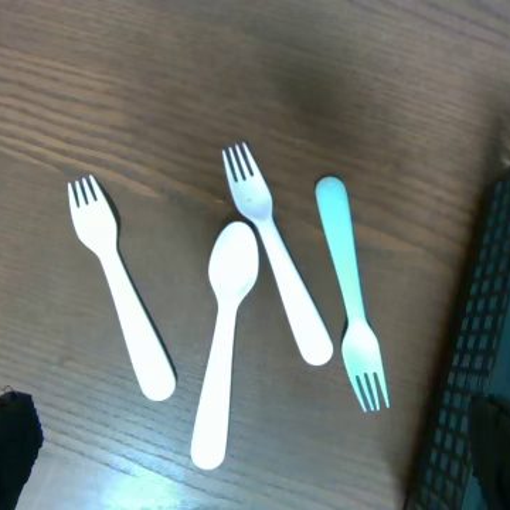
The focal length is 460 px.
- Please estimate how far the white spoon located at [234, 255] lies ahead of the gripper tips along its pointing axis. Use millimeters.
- 209 mm
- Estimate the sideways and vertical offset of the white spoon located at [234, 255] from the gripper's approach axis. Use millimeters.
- left by 8 mm / down by 65 mm
